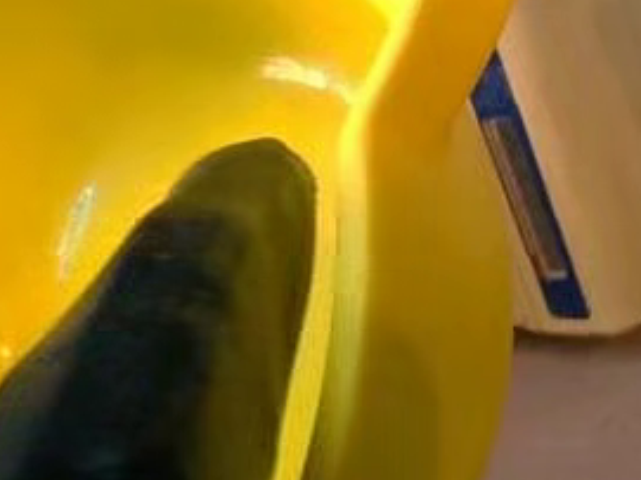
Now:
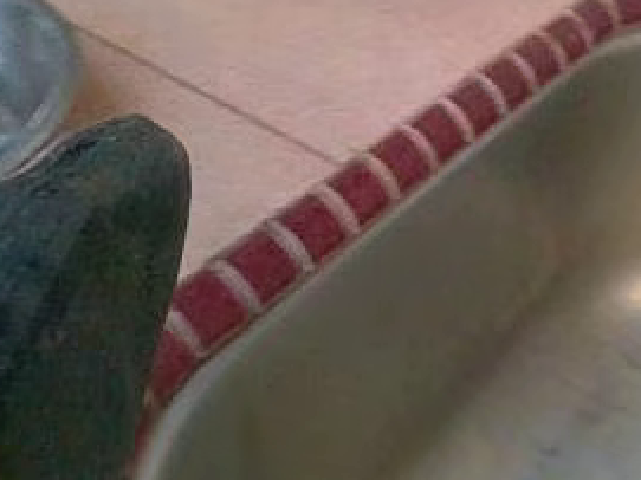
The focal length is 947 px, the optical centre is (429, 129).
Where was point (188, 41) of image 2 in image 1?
out of view
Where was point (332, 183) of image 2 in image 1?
out of view
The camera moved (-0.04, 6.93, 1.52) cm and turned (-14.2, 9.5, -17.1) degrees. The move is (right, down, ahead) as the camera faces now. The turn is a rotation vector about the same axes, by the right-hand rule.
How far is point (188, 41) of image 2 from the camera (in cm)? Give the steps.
Same point in image 1: out of view, so can't triangulate
Depth ≈ 33.3 cm
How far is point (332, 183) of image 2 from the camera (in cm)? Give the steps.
Same point in image 1: out of view, so can't triangulate
Depth ≈ 27.0 cm
